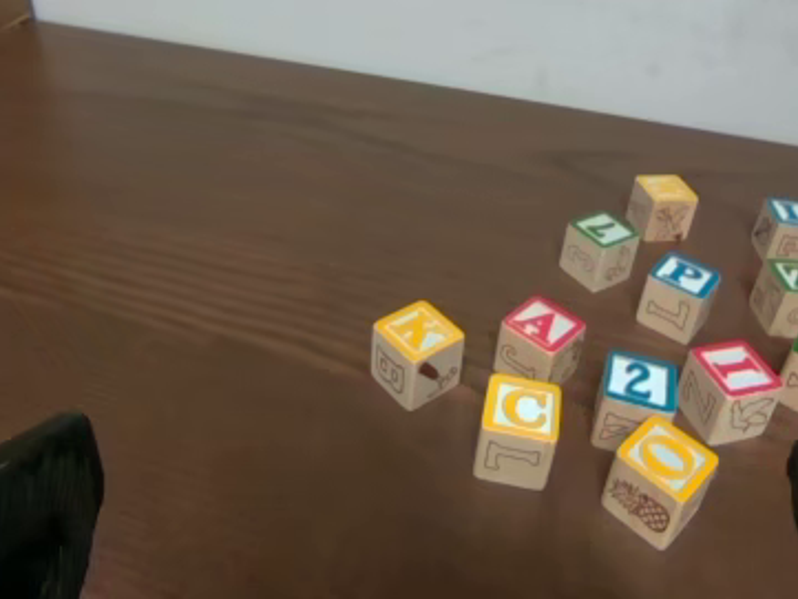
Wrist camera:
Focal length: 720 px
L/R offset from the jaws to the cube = Right: 47 millimetres.
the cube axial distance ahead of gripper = 192 millimetres.
